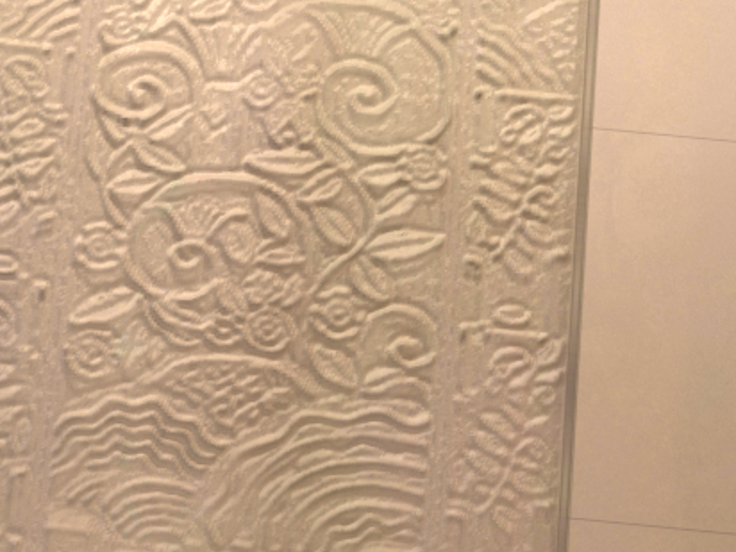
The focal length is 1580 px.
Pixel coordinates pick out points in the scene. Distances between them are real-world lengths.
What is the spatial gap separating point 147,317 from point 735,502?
99 centimetres

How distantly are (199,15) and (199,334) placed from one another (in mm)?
542

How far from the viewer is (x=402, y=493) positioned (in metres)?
2.62

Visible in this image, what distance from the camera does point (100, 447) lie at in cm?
257

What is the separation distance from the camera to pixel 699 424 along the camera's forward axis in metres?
2.66

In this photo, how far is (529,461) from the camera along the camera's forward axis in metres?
2.65

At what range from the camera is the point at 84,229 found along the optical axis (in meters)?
2.60

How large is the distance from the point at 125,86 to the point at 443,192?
0.56m

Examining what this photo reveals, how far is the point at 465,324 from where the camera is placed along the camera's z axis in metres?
2.66

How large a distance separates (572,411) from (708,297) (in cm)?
29

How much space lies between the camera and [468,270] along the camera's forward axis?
8.74 ft

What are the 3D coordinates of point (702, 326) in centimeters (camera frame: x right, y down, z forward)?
(54, 8, 268)

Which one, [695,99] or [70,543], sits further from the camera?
[695,99]

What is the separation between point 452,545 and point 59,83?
100cm

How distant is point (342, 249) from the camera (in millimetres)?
2647

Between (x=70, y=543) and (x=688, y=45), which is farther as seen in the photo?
(x=688, y=45)

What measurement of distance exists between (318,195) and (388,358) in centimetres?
29

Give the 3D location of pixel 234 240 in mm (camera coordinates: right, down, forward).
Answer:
(-221, -59, 2631)

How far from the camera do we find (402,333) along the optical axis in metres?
2.65

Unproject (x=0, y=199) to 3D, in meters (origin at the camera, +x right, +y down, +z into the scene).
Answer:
(-0.61, -0.13, 2.59)
